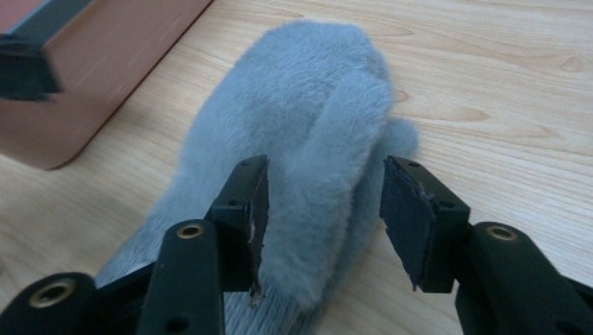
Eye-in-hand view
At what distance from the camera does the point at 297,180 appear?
~12.2 centimetres
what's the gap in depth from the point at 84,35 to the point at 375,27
~4.0 centimetres
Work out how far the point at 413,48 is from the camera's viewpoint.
~23.4 centimetres
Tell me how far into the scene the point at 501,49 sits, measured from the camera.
~21.8 centimetres
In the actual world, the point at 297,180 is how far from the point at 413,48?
~17.4 centimetres
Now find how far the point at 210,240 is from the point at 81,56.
~22.5 centimetres
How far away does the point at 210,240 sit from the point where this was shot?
~6.5 centimetres
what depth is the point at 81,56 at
~21.7 centimetres
